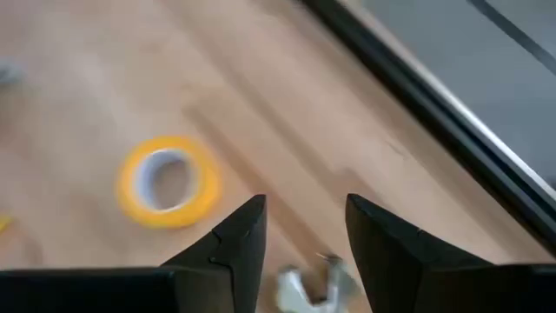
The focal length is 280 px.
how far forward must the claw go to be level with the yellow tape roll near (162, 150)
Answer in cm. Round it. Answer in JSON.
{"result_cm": 8}
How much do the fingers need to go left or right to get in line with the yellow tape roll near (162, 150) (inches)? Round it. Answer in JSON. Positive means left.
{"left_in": 4}
